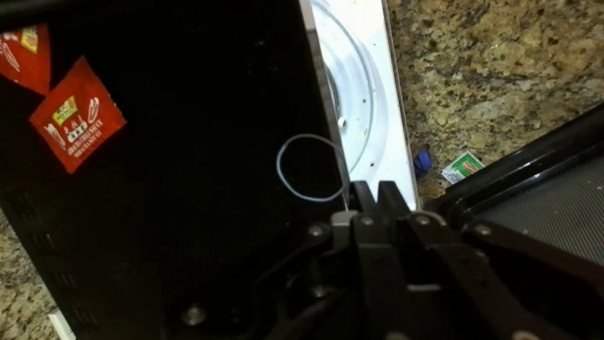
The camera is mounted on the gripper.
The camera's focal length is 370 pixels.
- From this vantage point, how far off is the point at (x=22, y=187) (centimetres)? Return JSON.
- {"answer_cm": 29.7}
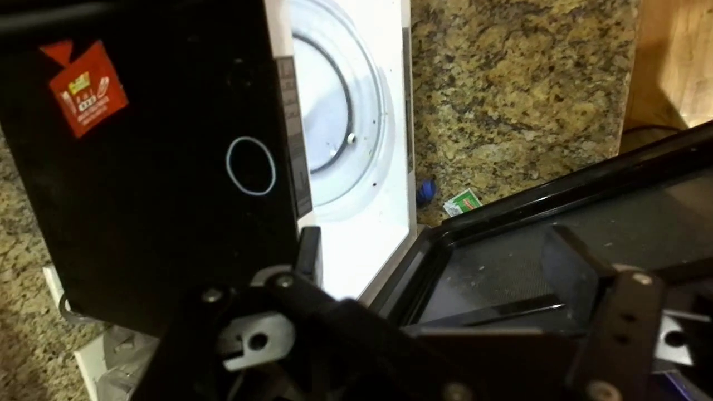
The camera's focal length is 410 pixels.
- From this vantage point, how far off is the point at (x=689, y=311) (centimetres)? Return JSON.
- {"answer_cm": 11.2}
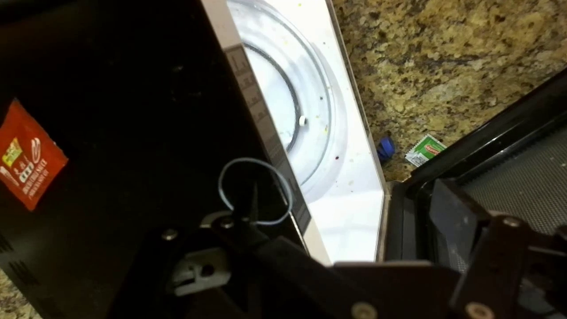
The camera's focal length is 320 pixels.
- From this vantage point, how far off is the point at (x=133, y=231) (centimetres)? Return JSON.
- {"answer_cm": 20.8}
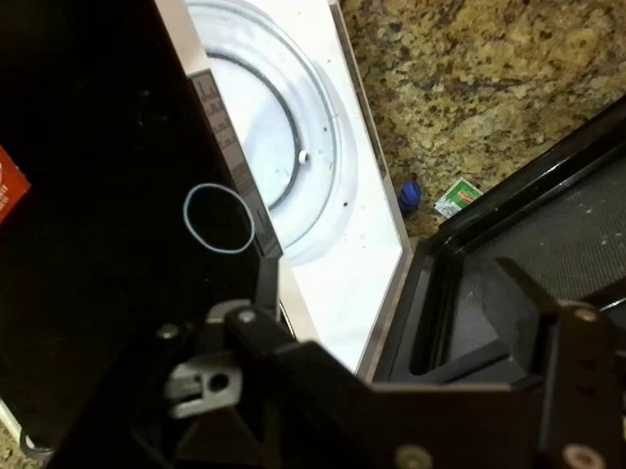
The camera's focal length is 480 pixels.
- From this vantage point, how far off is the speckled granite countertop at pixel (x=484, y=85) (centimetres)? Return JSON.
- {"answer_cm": 43.7}
